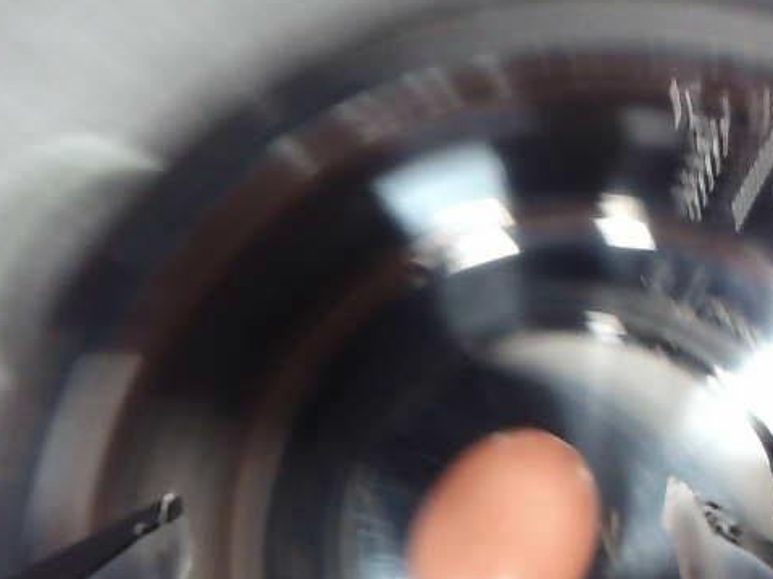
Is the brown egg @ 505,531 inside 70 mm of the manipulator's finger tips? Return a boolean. true
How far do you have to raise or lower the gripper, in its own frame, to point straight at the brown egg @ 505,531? down 23 mm
